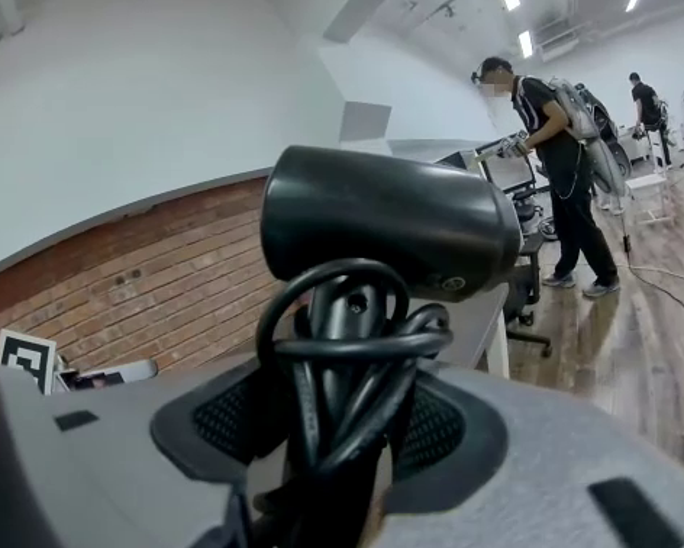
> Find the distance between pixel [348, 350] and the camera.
0.083 m
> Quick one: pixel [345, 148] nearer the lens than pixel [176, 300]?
No
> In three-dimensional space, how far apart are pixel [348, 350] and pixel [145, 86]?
1.231 m
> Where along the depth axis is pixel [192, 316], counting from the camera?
0.768 m
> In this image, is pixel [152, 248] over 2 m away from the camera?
No
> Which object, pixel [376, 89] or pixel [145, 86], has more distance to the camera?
Pixel [376, 89]
